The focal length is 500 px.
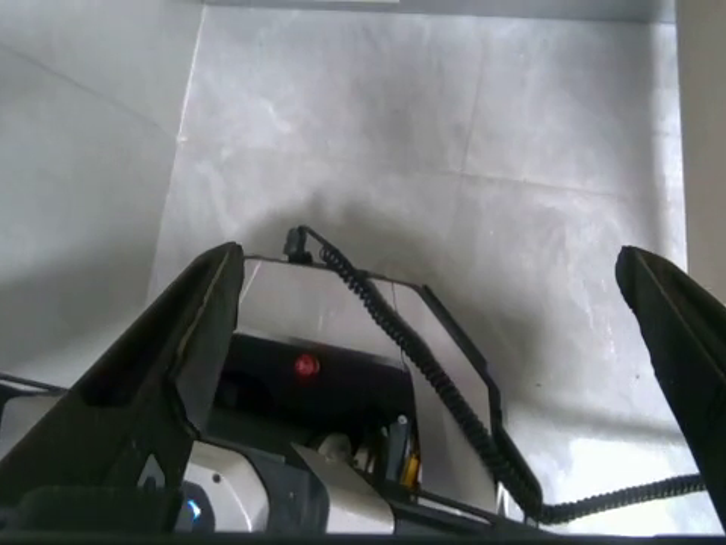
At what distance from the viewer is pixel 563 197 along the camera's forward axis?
2.387 feet

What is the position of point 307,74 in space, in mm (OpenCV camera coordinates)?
(-98, -354, 895)

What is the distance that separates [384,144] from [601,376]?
49.6 cm

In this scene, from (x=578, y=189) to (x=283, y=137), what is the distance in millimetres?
511

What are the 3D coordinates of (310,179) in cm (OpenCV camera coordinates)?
(-9.0, -16.2, 87.2)

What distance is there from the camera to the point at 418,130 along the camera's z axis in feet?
2.678

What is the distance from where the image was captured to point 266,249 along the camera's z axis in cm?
88.6

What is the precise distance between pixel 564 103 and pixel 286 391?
585 millimetres

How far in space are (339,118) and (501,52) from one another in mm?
290

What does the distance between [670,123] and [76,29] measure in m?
0.881

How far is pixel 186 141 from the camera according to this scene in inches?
37.59

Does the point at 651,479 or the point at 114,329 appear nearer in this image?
the point at 651,479

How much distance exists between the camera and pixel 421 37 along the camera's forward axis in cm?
83.0

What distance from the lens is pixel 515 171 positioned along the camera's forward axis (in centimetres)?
75.5

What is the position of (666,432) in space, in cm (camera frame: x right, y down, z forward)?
(41.9, 22.1, 65.4)

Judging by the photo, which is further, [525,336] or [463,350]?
[525,336]

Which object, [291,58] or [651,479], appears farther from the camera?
[291,58]

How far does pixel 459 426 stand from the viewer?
1.695 feet

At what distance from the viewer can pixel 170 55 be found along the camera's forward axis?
0.917 metres

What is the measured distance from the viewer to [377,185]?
0.830 m

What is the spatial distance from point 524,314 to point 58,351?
0.732m
